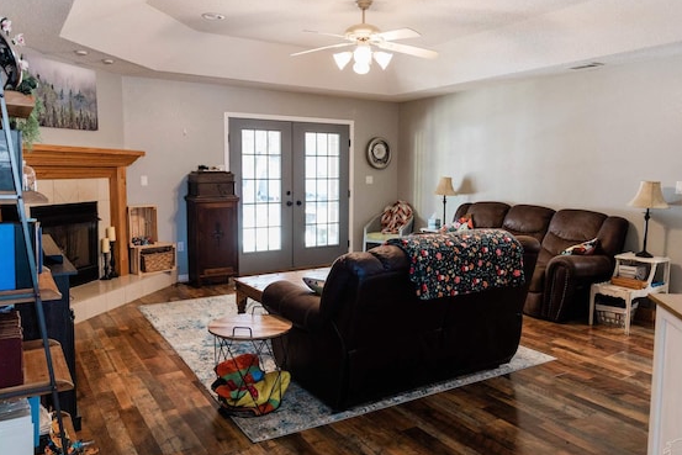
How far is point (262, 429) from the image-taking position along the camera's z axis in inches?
112

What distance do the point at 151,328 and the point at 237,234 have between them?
194 centimetres

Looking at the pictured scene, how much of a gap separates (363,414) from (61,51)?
405 cm

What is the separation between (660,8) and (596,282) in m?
2.37

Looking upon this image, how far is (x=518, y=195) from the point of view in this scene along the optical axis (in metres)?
6.18

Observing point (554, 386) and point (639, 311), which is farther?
point (639, 311)

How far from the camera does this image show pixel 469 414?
303cm

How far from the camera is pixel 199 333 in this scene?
444 cm

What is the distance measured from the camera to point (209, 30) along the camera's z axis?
550 centimetres

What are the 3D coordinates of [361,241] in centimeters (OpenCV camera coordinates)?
(32, 20, 793)

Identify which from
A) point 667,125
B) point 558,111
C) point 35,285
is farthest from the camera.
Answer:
point 558,111

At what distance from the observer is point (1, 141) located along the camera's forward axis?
1965mm

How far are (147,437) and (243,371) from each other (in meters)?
0.60

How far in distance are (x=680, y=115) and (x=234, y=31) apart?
4405 mm

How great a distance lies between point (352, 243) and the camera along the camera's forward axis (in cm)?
787

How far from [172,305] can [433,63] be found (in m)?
4.12

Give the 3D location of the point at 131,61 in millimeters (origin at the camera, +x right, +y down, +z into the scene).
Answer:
(-2056, -1633, 5071)

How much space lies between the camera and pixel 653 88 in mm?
4849

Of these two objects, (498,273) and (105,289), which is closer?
(498,273)

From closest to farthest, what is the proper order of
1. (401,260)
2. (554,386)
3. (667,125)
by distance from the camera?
1. (401,260)
2. (554,386)
3. (667,125)

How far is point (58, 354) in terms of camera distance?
2340 millimetres

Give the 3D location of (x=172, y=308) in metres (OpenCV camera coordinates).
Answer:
(-1.67, 0.80, 5.17)

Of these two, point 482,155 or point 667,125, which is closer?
point 667,125
